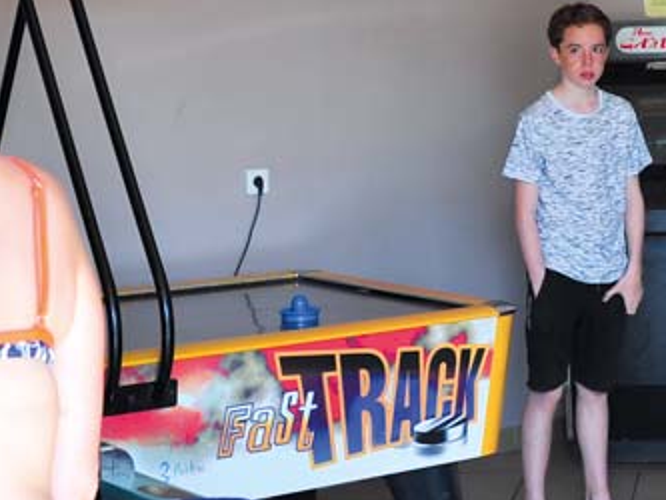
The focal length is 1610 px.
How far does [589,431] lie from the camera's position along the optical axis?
13.8 feet

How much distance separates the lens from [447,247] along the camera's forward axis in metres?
5.34

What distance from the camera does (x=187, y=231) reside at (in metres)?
4.73

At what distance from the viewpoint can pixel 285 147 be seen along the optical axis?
490 centimetres

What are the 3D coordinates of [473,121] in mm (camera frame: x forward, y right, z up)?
(5385, 464, 430)

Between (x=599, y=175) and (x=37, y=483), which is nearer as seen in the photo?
(x=37, y=483)

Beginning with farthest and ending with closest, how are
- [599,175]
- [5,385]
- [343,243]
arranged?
[343,243]
[599,175]
[5,385]

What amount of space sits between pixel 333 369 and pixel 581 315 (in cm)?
95

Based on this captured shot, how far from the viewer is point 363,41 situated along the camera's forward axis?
5.07 meters

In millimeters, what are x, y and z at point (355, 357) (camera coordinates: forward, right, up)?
(3430, 49, -224)

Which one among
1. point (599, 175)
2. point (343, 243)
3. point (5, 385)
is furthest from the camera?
point (343, 243)

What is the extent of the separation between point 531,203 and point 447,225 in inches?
50.1

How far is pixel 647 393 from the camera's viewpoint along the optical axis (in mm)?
5008

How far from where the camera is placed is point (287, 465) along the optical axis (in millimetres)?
3389

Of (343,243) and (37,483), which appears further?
(343,243)

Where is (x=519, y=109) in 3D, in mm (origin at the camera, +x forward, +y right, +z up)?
(5495, 630, 482)

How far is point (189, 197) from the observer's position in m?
4.73

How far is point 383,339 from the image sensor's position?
3.45 metres

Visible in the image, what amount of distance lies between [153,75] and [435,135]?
3.37 ft

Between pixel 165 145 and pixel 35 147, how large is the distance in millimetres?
361

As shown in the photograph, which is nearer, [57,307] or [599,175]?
[57,307]

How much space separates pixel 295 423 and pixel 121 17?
1642mm

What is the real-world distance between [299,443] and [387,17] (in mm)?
2079
